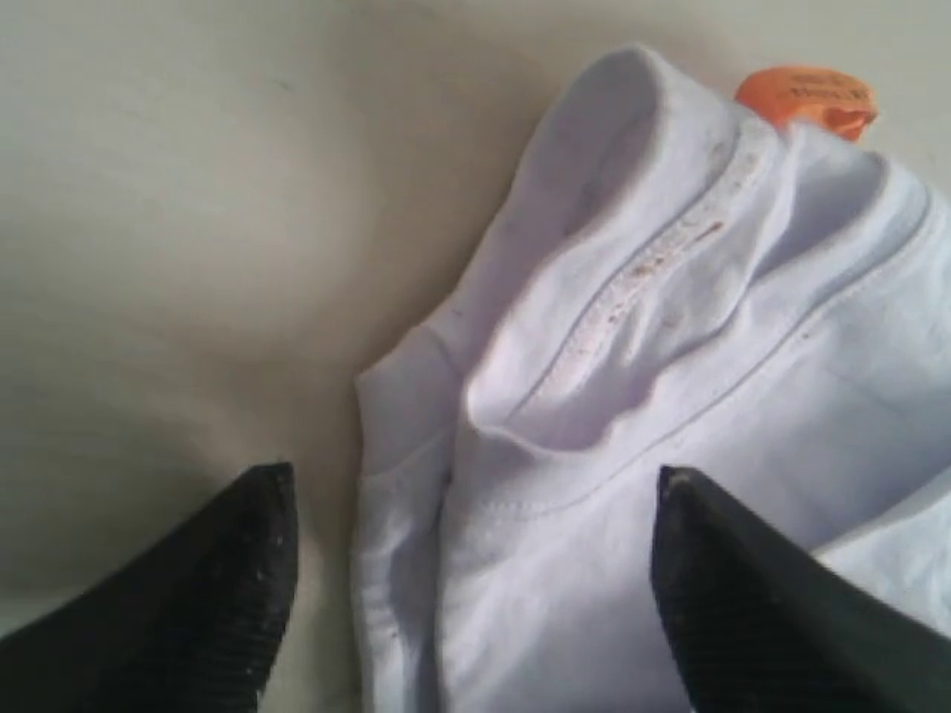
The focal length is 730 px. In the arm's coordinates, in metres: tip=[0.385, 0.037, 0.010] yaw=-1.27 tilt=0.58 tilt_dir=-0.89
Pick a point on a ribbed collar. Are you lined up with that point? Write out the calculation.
Ribbed collar: pixel (654, 253)
Where the gripper would land: (427, 480)
Offset right in the image ≈ 0.038 m
Offset up in the image ≈ 0.042 m
Image right, in the arm's axes = (cos(yaw), sin(yaw)) = (cos(-1.27), sin(-1.27)) = (0.296, -0.955)
Image up, in the arm's axes = (-sin(yaw), cos(yaw)) = (0.955, 0.296)
Move = offset right * image right + offset up * image up = 0.038 * (0.296, -0.955) + 0.042 * (0.955, 0.296) = (0.051, -0.024) m
Target = tip + move = (0.385, 0.037) + (0.051, -0.024) = (0.436, 0.013) m
Length of the move = sqrt(0.051^2 + (-0.024)^2) = 0.056 m
Lined up (within 0.02 m)? 0.056 >= 0.02, so no
